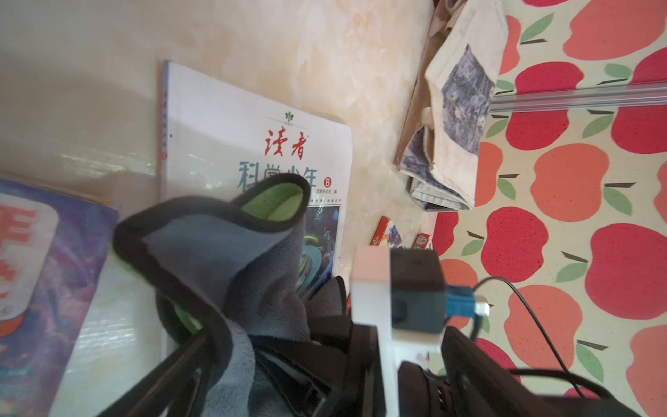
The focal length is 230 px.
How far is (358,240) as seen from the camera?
342 mm

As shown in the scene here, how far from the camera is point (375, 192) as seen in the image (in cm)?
35.9

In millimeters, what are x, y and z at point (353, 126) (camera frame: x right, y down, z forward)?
(30, -90, 288)

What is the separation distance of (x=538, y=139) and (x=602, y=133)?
0.115 meters

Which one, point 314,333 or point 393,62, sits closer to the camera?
point 314,333

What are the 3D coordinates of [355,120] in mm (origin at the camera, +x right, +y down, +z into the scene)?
(32, -97, 290)

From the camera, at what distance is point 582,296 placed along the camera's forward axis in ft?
1.735

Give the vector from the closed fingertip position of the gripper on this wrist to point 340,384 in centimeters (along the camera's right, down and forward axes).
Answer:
(0.7, 4.9, 4.2)

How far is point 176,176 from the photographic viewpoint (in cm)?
14.7

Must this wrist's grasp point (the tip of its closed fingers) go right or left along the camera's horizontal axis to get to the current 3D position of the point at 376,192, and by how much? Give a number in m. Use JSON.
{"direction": "right", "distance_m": 0.073}

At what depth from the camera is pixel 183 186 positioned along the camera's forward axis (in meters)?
0.151

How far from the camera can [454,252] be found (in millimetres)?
696

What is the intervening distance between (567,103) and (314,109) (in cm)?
74.0

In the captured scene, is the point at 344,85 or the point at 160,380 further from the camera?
the point at 344,85

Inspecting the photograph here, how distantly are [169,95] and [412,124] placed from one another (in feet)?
1.198

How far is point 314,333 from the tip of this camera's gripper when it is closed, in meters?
0.085

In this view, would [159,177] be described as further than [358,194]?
No

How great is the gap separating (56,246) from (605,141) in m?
0.912

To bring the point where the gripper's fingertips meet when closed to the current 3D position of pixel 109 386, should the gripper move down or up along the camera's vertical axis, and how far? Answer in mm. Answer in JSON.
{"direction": "down", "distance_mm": 49}

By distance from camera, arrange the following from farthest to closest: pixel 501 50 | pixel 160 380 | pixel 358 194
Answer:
pixel 501 50 > pixel 358 194 > pixel 160 380

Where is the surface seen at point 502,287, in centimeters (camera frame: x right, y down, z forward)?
(45.8, 20.4, 61.4)

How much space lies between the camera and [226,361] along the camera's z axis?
0.091 meters

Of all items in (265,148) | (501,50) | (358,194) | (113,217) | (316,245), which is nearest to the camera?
(113,217)

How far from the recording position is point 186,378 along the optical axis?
75 mm

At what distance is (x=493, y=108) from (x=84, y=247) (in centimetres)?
89.0

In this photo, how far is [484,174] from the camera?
0.690 meters

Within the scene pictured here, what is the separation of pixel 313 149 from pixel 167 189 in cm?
13.4
